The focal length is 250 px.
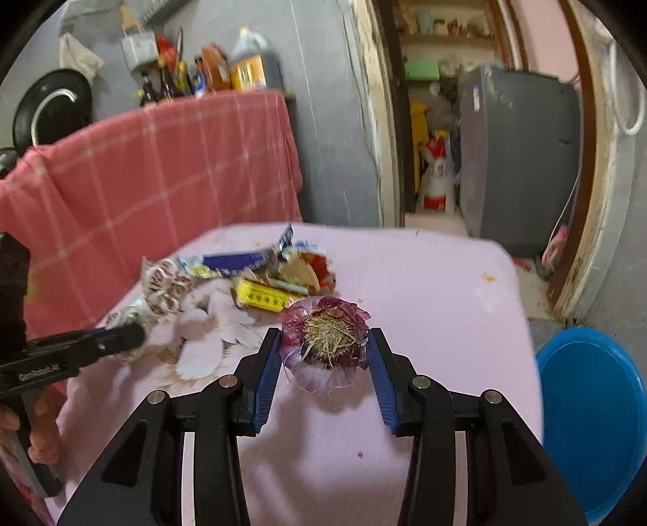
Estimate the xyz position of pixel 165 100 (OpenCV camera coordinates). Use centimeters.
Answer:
(-45.5, -49.5, 49.3)

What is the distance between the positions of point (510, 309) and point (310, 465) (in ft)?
0.594

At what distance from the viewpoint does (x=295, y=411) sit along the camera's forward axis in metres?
0.126

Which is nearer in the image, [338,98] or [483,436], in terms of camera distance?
[483,436]

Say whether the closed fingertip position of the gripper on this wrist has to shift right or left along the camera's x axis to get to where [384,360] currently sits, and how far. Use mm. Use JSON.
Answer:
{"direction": "right", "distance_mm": 22}

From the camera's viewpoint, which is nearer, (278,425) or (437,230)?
(278,425)

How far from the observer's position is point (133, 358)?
158mm

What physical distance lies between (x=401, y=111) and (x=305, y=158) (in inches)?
33.23

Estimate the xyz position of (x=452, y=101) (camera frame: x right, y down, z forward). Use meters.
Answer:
(0.753, -0.967, 1.040)

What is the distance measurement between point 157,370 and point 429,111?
1688 millimetres

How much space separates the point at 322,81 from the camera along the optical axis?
0.523 meters

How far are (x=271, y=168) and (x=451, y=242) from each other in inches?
17.37

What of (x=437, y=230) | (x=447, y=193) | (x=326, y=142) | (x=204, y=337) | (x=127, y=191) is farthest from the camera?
(x=447, y=193)

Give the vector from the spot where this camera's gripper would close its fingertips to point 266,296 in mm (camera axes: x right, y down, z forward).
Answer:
(-43, -16, 57)

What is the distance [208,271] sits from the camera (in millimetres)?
255

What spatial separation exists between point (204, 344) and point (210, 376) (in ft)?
0.122

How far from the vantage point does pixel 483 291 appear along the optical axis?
17.7 centimetres

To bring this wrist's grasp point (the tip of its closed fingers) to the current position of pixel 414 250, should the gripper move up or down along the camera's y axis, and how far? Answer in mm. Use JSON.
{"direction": "up", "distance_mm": 57}

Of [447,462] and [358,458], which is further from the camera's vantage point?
[358,458]

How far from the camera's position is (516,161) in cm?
68.2

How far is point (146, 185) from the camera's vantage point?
0.933 ft

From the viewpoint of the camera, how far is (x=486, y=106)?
24.24 inches

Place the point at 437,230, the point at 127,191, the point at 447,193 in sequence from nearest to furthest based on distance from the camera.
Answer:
1. the point at 127,191
2. the point at 437,230
3. the point at 447,193

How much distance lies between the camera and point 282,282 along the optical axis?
0.191m

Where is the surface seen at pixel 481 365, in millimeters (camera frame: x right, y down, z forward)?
(102, 61, 126)

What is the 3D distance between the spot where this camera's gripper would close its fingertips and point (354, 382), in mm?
37

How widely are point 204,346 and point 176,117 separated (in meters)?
0.349
